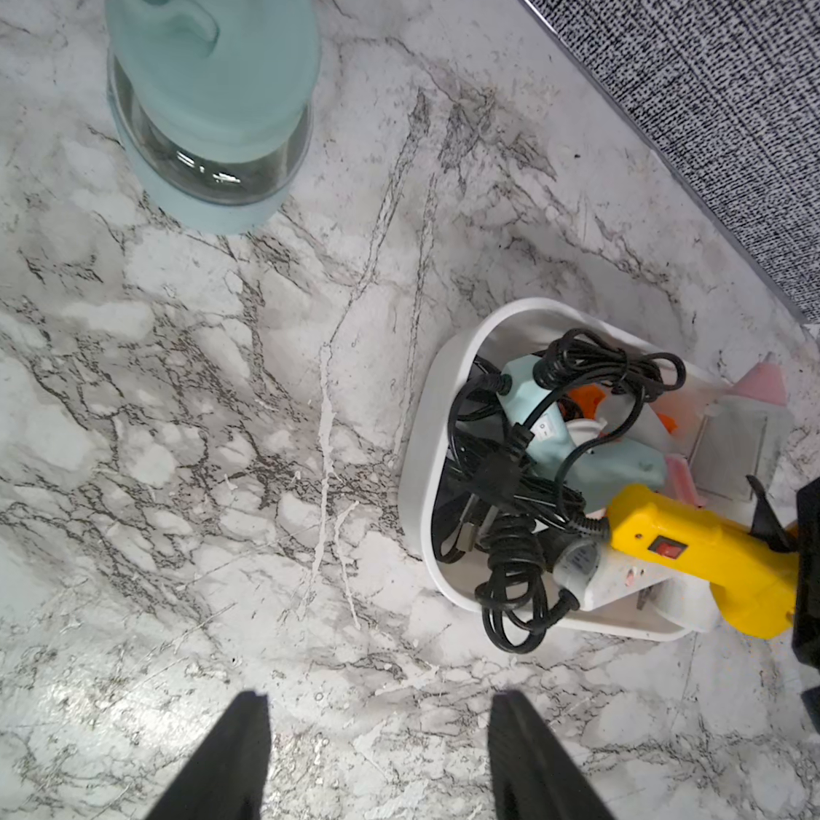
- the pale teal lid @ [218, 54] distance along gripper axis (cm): 12.6
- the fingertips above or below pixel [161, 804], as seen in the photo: above
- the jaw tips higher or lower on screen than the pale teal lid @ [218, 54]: lower
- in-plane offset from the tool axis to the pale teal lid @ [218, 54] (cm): left: 4.8, then up: 11.9
